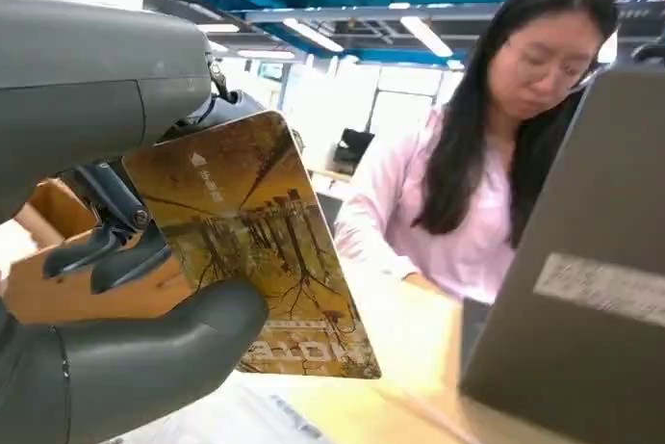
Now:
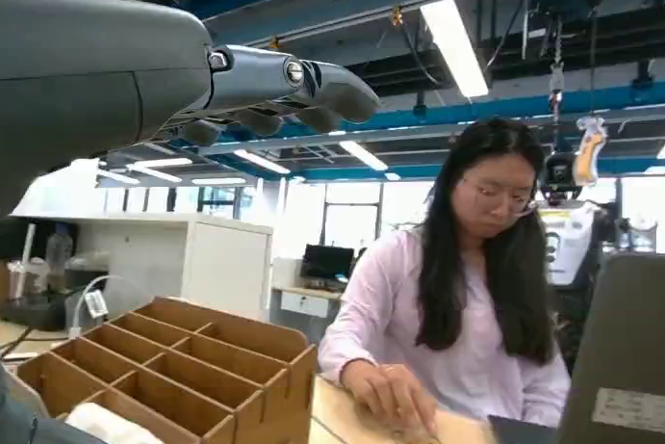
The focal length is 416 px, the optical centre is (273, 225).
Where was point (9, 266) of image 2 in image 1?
out of view
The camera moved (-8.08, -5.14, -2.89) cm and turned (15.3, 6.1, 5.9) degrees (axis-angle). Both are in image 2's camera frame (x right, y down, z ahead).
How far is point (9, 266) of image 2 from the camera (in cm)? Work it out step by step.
Match in image 1: out of view, so can't triangulate
Depth by eye ~ 95.8 cm
